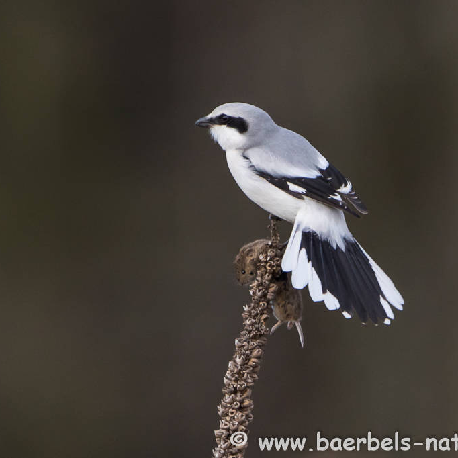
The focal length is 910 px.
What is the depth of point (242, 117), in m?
0.79
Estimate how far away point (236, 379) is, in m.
0.56
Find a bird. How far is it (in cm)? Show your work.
Pixel: (306, 208)
Opposite edges: (228, 103), (385, 324)
Size in the image = √((385 - 228)² + (324 - 103)²) = 271 px
Physical size ≈ 22.6 cm
Depth = focal length × physical size / size in the image = 910 × 22.6 / 271 = 75.9 cm
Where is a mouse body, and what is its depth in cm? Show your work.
Pixel: (283, 285)
Opposite edges: (242, 247), (301, 344)
Size in the image = √((301 - 242)² + (344 - 247)²) = 114 px
Physical size ≈ 8.2 cm
Depth = focal length × physical size / size in the image = 910 × 8.2 / 114 = 65.5 cm
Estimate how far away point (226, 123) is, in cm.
79.5
